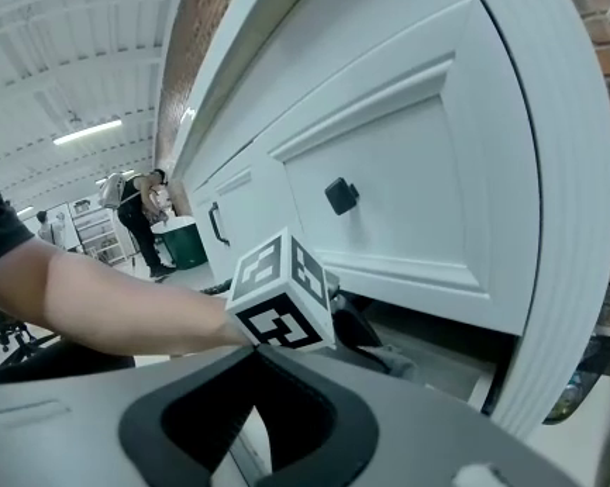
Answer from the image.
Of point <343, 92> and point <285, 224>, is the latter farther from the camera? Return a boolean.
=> true
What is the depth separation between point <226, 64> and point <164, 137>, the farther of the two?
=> That's about 100.5 inches.
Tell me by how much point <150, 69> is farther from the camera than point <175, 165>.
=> That's about 54.1 inches.
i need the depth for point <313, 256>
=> I'd estimate 8.1 inches.
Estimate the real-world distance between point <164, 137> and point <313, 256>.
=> Close to 151.9 inches.
